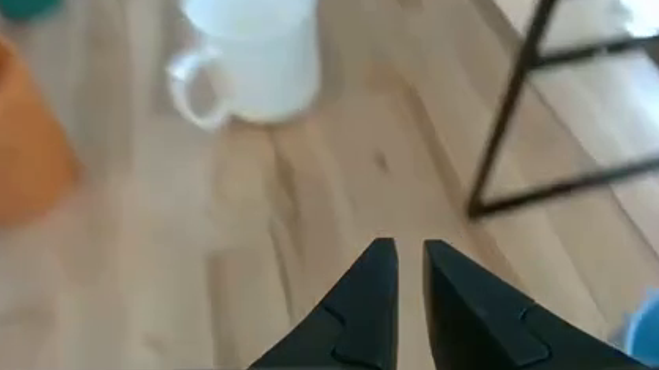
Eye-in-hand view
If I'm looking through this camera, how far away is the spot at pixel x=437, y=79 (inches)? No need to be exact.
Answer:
16 in
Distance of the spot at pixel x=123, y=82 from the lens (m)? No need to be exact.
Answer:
0.43 m
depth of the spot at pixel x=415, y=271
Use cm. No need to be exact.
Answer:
31 cm
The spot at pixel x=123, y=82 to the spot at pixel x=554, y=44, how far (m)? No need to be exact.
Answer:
0.34 m
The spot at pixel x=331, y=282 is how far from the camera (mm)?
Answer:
313 mm
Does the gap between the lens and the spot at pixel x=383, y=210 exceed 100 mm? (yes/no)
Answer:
Yes
